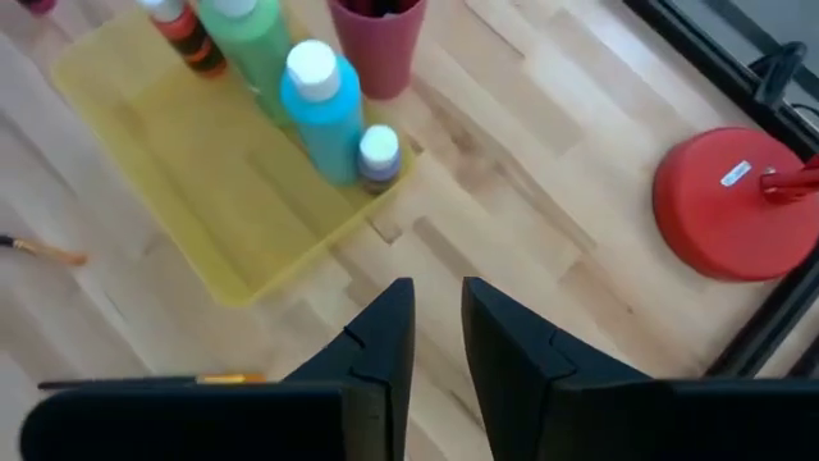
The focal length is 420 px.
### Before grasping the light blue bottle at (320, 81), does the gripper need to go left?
yes

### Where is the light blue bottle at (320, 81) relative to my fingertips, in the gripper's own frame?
The gripper should go 5.9 cm left, 5.0 cm up and 15.1 cm forward.

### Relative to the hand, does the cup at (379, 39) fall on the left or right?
Confirmed: left.

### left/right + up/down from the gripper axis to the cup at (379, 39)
To center the cup at (379, 39) on the tool axis, the gripper moves 3.1 cm left and 7.7 cm up.

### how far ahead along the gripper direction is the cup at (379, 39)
About 23.7 cm along the axis.

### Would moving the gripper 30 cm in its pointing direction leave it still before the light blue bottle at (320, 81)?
no

